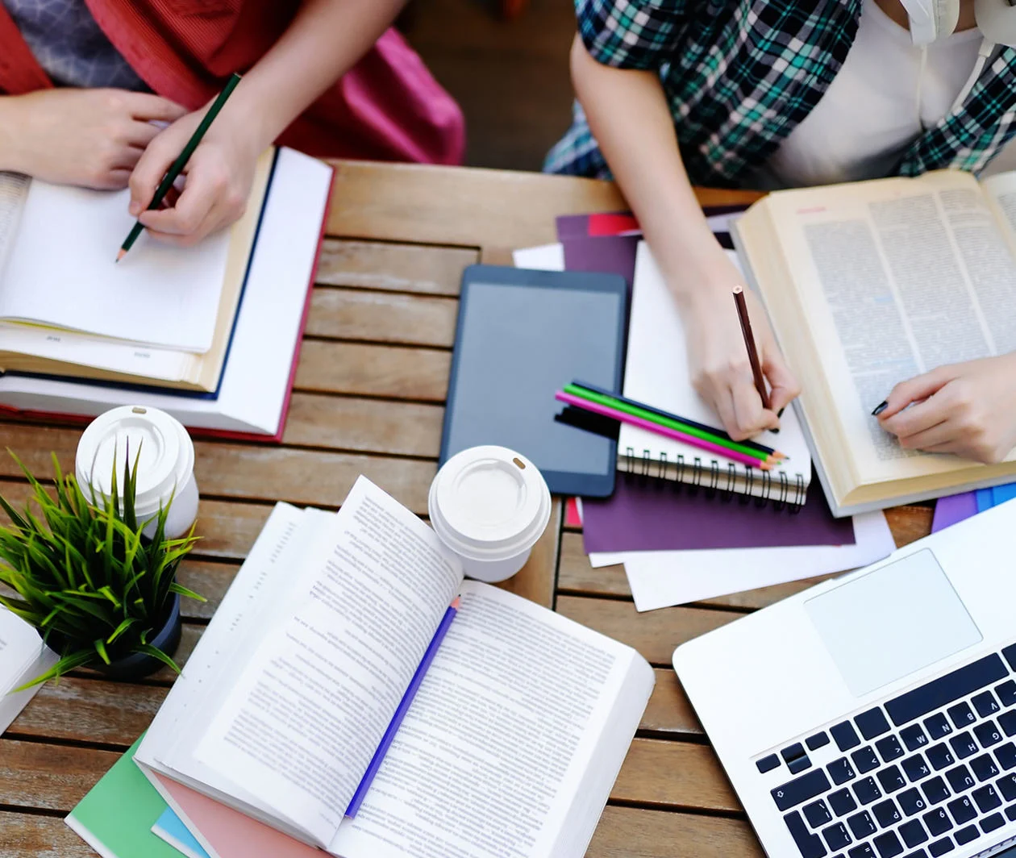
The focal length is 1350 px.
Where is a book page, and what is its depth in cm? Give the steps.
Position in the image: (335, 663)
Opposite edges: (268, 803), (407, 510)
Size in pixels = sqrt((407 - 268)^2 + (803 - 510)^2) = 324 px
Real size: about 22.2 cm
Depth = focal length * real size / size in pixels = 1350 * 22.2 / 324 = 92.5 cm
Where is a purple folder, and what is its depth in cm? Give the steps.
Position in the image: (702, 521)
Opposite edges: (582, 517), (852, 525)
Size in pixels = sqrt((852 - 582)^2 + (525 - 517)^2) = 270 px
Real size: about 20.7 cm
Depth = focal length * real size / size in pixels = 1350 * 20.7 / 270 = 103.5 cm
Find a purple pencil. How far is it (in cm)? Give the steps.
Position in the image: (659, 429)
Opposite edges: (554, 394), (769, 466)
Size in pixels = sqrt((769 - 554)^2 + (466 - 394)^2) = 227 px
Real size: about 17.4 cm
Depth = focal length * real size / size in pixels = 1350 * 17.4 / 227 = 103.5 cm
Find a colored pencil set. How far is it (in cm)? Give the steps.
Position in the image: (668, 424)
Opposite edges: (563, 389), (778, 463)
Size in pixels = sqrt((778 - 563)^2 + (463 - 389)^2) = 227 px
Real size: about 17.5 cm
Depth = focal length * real size / size in pixels = 1350 * 17.5 / 227 = 104.1 cm
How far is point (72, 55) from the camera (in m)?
1.111
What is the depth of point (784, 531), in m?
1.027
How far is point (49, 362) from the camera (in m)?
1.018
